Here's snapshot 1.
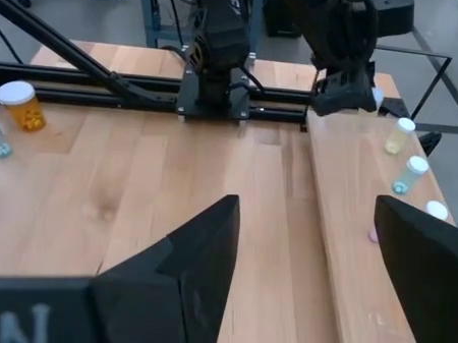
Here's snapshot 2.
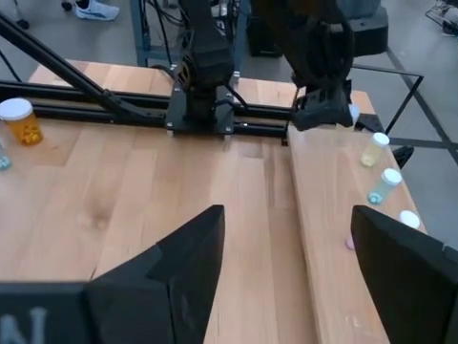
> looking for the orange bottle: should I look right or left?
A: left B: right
A
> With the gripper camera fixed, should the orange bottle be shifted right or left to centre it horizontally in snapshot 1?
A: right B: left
A
